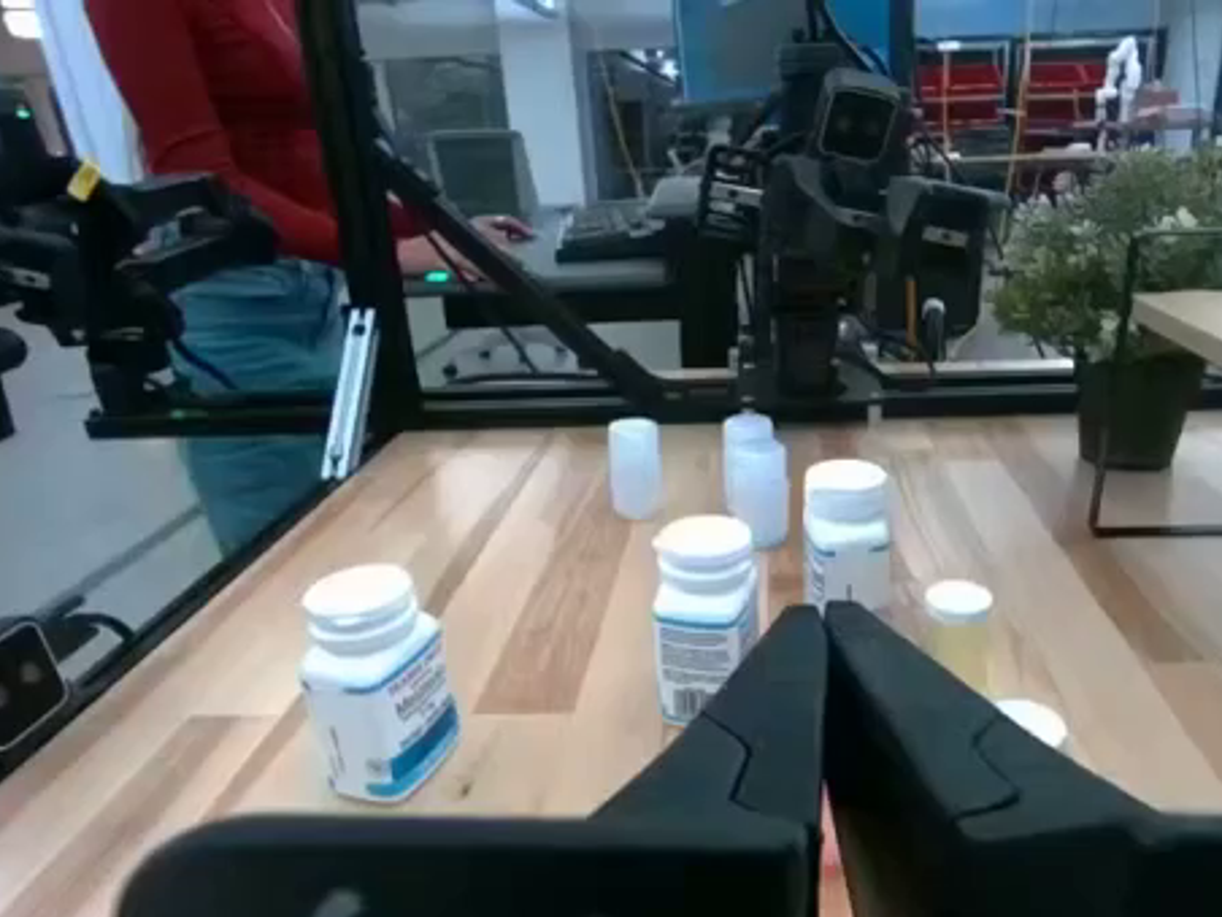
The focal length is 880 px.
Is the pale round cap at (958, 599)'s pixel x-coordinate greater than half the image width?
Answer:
Yes
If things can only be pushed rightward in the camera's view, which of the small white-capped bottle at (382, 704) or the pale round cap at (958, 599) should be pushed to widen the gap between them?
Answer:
The pale round cap
